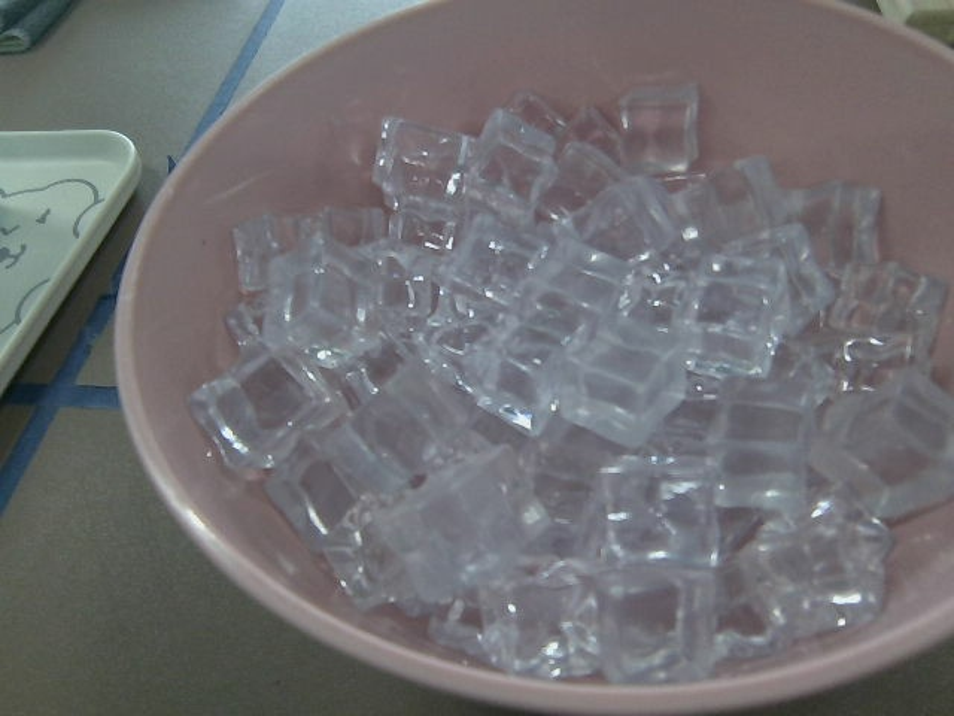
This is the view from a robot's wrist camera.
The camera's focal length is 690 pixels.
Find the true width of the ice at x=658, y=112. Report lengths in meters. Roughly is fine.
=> 0.02
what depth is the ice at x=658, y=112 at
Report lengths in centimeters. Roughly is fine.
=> 22
